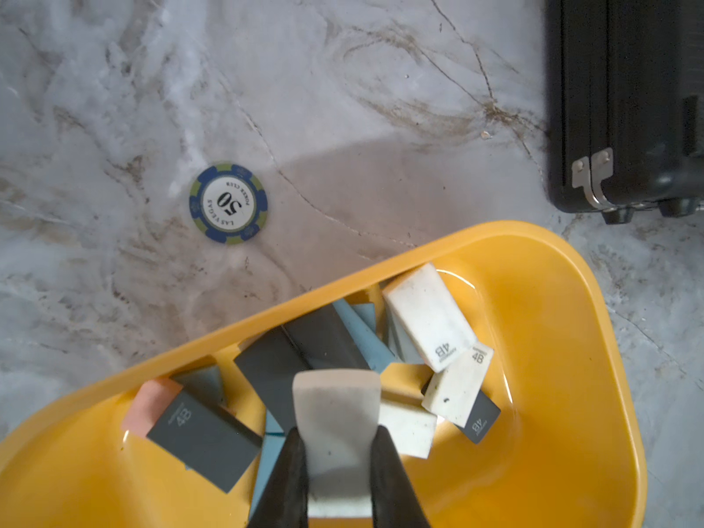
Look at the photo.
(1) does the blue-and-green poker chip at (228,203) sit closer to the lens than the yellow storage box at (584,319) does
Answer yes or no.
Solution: no
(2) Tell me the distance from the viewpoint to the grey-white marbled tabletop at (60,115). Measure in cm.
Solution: about 14.1 cm
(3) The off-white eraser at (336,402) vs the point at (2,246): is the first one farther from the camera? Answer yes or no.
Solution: no
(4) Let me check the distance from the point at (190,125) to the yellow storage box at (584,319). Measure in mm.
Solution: about 207 mm
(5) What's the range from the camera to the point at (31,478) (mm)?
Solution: about 94 mm
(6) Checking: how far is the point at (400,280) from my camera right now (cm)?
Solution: about 13.4 cm
